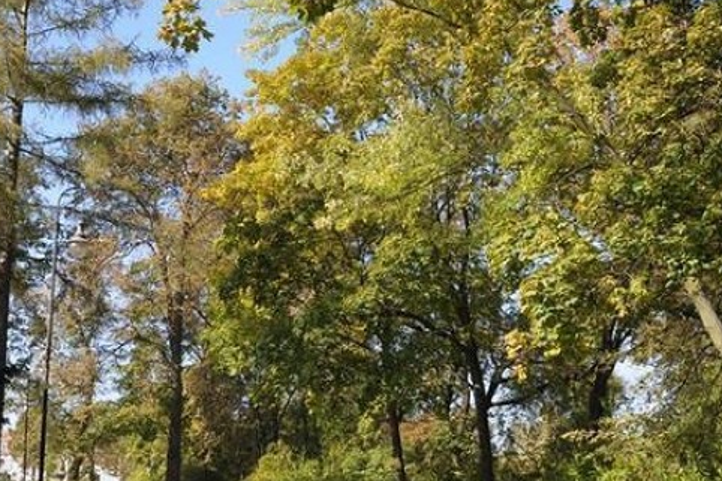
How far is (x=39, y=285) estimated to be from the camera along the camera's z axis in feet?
99.4

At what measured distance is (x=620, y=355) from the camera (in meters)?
24.9

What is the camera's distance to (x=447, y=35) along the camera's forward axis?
676 inches

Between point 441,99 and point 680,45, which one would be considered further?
point 441,99

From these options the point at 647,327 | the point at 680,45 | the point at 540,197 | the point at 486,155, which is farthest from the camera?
the point at 647,327

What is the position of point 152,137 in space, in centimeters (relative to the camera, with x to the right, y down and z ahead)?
(-553, -274, 2499)

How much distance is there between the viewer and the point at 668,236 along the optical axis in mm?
12181

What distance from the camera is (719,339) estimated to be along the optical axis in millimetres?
16352

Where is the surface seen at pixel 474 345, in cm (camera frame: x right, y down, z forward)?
(296, 277, 2550)

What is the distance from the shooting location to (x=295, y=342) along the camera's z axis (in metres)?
24.0

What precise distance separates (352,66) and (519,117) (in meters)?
5.56

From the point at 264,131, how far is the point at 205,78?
12078 mm

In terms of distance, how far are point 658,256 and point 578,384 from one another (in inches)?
667

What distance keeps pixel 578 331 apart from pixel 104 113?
12.4 m

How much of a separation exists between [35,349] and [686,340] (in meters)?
23.4

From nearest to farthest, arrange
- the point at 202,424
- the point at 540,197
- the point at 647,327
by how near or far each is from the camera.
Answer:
the point at 540,197
the point at 647,327
the point at 202,424

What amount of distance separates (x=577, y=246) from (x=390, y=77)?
925cm

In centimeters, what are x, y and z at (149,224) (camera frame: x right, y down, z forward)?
(-688, -54, 3059)

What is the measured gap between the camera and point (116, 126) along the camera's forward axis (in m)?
21.3

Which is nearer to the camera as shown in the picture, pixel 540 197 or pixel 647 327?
pixel 540 197

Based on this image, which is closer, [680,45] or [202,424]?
[680,45]

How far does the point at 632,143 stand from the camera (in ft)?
49.2

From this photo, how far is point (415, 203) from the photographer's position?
2072 cm
